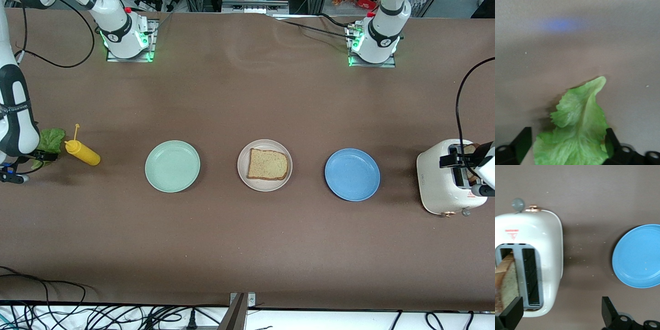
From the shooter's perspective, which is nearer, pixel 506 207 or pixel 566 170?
pixel 566 170

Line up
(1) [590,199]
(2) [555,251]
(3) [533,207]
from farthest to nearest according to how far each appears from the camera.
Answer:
1. (1) [590,199]
2. (3) [533,207]
3. (2) [555,251]

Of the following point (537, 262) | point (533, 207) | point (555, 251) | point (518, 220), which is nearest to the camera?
point (518, 220)

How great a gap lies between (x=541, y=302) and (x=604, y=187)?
1.061 ft

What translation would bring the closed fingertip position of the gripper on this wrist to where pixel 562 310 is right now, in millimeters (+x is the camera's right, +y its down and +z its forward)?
(-36, 166, 313)

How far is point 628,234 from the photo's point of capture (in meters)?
0.377

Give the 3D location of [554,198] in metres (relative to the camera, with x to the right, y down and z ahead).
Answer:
(-0.064, -0.135, 0.364)

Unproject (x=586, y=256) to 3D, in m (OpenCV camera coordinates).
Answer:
(0.027, 0.027, 0.415)

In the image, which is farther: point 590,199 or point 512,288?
point 590,199

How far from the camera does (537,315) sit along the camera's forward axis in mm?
283

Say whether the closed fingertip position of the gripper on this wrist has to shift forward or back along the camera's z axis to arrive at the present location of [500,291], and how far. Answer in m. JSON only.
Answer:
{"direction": "forward", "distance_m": 0.036}

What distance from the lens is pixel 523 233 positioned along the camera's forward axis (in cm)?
22.8

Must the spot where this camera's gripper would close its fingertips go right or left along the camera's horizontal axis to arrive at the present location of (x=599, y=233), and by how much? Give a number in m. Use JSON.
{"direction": "right", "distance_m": 0.081}

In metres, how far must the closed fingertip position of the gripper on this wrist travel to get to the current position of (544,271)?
0.100

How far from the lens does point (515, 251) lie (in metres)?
0.243

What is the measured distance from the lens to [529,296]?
28.5 cm

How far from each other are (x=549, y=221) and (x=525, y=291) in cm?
15.4

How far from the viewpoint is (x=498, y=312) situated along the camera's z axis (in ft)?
0.645

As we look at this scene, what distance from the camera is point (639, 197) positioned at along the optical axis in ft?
1.204

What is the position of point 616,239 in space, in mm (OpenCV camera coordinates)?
(114, -25, 400)

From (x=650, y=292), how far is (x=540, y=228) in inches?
16.71

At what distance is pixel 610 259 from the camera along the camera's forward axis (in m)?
0.418

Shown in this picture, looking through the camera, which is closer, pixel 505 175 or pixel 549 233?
pixel 549 233

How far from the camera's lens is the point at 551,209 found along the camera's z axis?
1.223ft

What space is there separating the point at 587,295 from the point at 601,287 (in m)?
0.054

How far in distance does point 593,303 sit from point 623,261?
18.5 cm

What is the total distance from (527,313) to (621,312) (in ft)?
1.121
